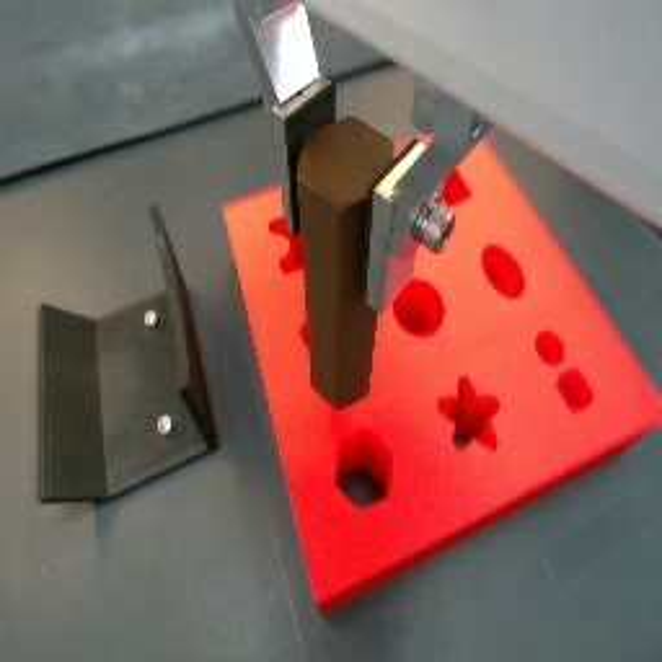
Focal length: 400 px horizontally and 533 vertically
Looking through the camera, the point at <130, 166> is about 417 millimeters away.
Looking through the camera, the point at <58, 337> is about 296 millimeters away.
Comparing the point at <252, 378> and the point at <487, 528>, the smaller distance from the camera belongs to the point at <487, 528>.
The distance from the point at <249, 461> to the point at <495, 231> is 223 millimeters.
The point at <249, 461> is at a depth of 285 millimeters.
